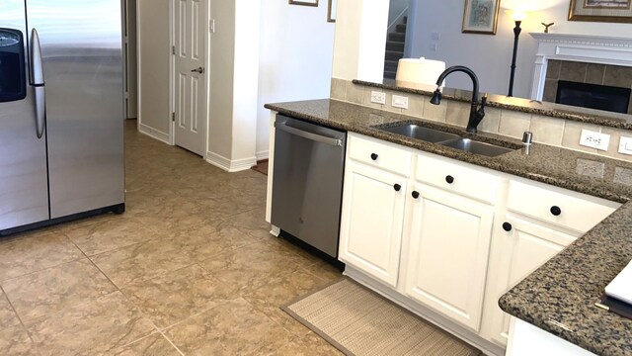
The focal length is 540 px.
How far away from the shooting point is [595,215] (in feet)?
6.49

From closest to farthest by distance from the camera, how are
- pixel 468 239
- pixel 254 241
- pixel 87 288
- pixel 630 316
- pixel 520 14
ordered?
pixel 630 316
pixel 468 239
pixel 87 288
pixel 254 241
pixel 520 14

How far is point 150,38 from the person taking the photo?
19.8 feet

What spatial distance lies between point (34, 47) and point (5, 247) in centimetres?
119

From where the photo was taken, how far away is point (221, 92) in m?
5.07

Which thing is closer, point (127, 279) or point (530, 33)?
point (127, 279)

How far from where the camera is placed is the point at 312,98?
5926 mm

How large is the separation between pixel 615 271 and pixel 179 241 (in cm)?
277

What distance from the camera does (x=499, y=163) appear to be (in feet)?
7.31

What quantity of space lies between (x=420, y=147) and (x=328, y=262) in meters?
1.10

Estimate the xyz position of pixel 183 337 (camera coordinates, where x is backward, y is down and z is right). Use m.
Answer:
(-2.46, 0.72, -0.60)

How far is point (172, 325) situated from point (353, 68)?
1960mm

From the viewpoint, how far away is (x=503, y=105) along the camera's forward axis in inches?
108

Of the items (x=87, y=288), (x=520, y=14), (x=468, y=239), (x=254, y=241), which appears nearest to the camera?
(x=468, y=239)

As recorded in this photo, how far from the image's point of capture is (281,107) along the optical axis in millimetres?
3281

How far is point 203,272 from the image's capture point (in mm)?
3102

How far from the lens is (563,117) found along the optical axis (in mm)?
2516

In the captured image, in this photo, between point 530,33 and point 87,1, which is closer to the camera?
point 87,1

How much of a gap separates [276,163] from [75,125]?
130 cm

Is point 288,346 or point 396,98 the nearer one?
point 288,346

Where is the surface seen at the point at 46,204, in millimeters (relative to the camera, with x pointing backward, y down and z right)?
(-3436, 166, -1703)

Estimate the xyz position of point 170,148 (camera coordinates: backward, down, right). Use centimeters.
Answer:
(-579, -31, -155)

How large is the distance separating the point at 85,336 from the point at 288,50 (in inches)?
147
